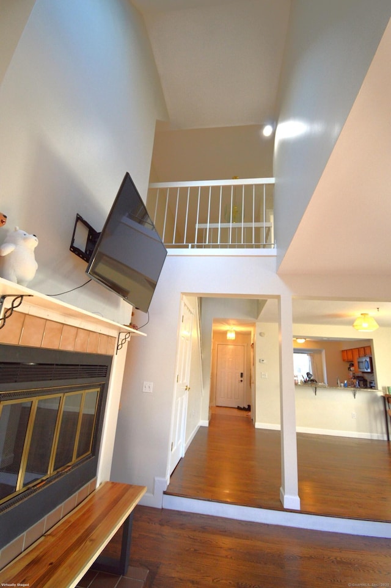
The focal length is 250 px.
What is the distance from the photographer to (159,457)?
247cm

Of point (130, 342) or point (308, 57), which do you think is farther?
point (130, 342)

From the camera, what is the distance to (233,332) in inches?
293

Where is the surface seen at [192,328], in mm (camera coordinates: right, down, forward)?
(-42, 533, 3879)

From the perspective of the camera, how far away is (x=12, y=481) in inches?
44.9

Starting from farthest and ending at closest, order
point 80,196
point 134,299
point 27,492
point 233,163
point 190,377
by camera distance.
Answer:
point 233,163, point 190,377, point 134,299, point 80,196, point 27,492

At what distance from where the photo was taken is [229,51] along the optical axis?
307 centimetres

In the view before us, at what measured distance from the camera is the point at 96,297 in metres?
1.82

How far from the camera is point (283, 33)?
290cm

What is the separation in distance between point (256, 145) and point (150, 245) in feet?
11.8

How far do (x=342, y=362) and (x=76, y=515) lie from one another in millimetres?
7872

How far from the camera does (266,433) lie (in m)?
4.93

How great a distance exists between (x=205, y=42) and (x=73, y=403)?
13.2 ft

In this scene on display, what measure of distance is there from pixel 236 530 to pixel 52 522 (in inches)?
61.6

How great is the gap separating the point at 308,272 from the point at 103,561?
2.87 metres

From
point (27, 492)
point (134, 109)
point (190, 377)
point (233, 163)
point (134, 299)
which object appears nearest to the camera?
point (27, 492)

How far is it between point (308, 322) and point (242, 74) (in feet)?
14.8

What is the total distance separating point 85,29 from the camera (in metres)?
1.63

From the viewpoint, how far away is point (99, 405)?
1.86 m

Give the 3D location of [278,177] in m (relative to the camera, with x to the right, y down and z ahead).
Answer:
(0.95, -1.33, 2.91)

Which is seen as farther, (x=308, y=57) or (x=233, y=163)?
(x=233, y=163)

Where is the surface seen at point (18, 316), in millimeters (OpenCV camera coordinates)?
(-774, 99, 1109)

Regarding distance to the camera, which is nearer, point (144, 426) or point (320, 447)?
point (144, 426)
